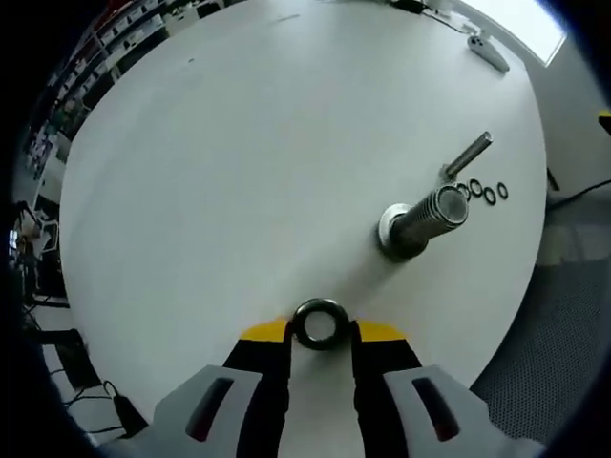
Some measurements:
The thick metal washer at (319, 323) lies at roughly 12.4 cm from the camera.
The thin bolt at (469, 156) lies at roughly 11.0 cm from the camera.
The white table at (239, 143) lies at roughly 15.5 cm from the camera.
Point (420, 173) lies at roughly 14.6 cm from the camera.
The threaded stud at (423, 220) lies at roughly 8.5 cm from the camera.
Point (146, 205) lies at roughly 14.5 cm from the camera.
